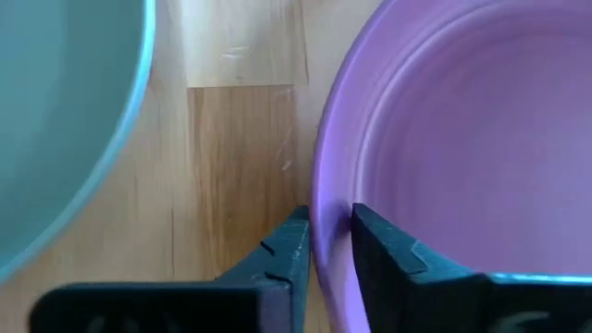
**Question:** Required end-effector translation to the purple plate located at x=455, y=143? Measure in inches.
**Answer:** 2.0 inches right; 0.9 inches up; 0.7 inches forward

